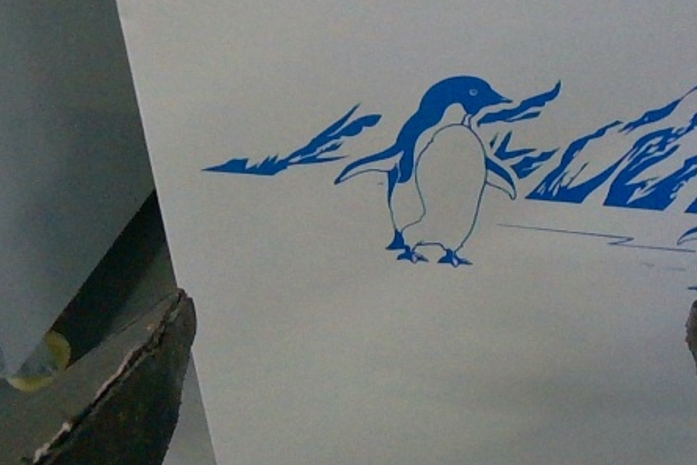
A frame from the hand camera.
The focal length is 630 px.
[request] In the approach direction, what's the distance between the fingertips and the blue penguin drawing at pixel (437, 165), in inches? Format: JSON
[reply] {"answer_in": 8.6}
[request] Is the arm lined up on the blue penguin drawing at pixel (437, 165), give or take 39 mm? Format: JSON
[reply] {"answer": false}
